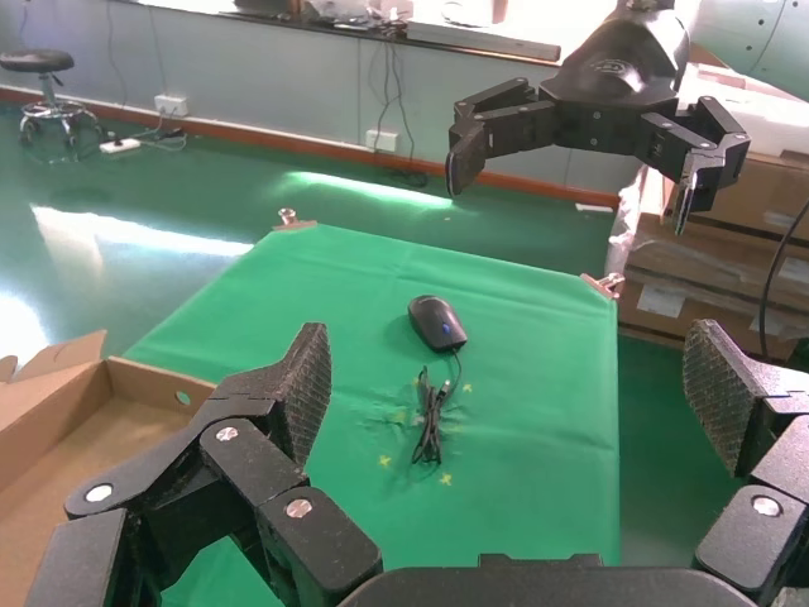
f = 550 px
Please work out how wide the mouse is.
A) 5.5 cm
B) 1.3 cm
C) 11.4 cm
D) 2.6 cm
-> A
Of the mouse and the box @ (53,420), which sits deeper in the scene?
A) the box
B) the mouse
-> B
